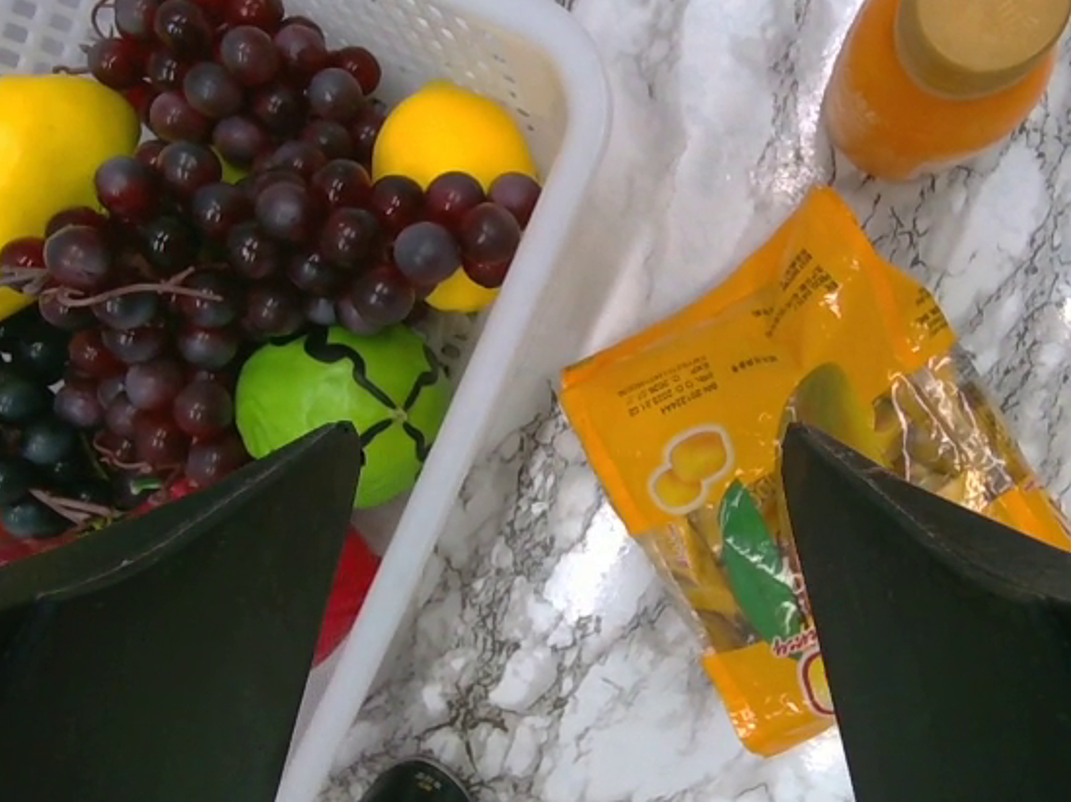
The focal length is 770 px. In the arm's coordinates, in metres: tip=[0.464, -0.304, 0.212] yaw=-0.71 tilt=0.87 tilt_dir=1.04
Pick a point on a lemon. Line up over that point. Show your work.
Lemon: pixel (444, 129)
Spot straight below the gripper: (654, 391)
Error right in the image ≈ -0.074 m
Error up in the image ≈ 0.094 m
Image right, in the arm's axes = (cos(yaw), sin(yaw)) = (cos(-0.71), sin(-0.71)) = (0.758, -0.652)
Image up, in the arm's axes = (-sin(yaw), cos(yaw)) = (0.652, 0.758)
Move = error right · image right + error up · image up = -0.074 · (0.758, -0.652) + 0.094 · (0.652, 0.758) = (0.005, 0.119) m
Goal = tip + move = (0.464, -0.304) + (0.005, 0.119) = (0.469, -0.185) m
Length of the move = √(0.005² + 0.119²) = 0.119 m
Lined up already (within 0.02 m)? 0.119 ≥ 0.02, so no
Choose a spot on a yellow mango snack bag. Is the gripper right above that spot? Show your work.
Yellow mango snack bag: pixel (820, 335)
Spot straight below the gripper: (654, 391)
Error right in the image ≈ 0.056 m
Error up in the image ≈ 0.019 m
Image right, in the arm's axes = (cos(yaw), sin(yaw)) = (cos(-0.71), sin(-0.71)) = (0.758, -0.652)
Image up, in the arm's axes = (-sin(yaw), cos(yaw)) = (0.652, 0.758)
Move = error right · image right + error up · image up = 0.056 · (0.758, -0.652) + 0.019 · (0.652, 0.758) = (0.055, -0.022) m
Goal = tip + move = (0.464, -0.304) + (0.055, -0.022) = (0.519, -0.326) m
Length of the move = √(0.055² + (-0.022)²) = 0.059 m
Lined up (within 0.02 m)? 0.059 ≥ 0.02, so no
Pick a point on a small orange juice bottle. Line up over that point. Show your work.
Small orange juice bottle: pixel (941, 71)
Spot straight below the gripper: (654, 391)
Error right in the image ≈ 0.084 m
Error up in the image ≈ 0.089 m
Image right, in the arm's axes = (cos(yaw), sin(yaw)) = (cos(-0.71), sin(-0.71)) = (0.758, -0.652)
Image up, in the arm's axes = (-sin(yaw), cos(yaw)) = (0.652, 0.758)
Move = error right · image right + error up · image up = 0.084 · (0.758, -0.652) + 0.089 · (0.652, 0.758) = (0.122, 0.013) m
Goal = tip + move = (0.464, -0.304) + (0.122, 0.013) = (0.586, -0.291) m
Length of the move = √(0.122² + 0.013²) = 0.123 m
Lined up already (within 0.02 m)? 0.123 ≥ 0.02, so no
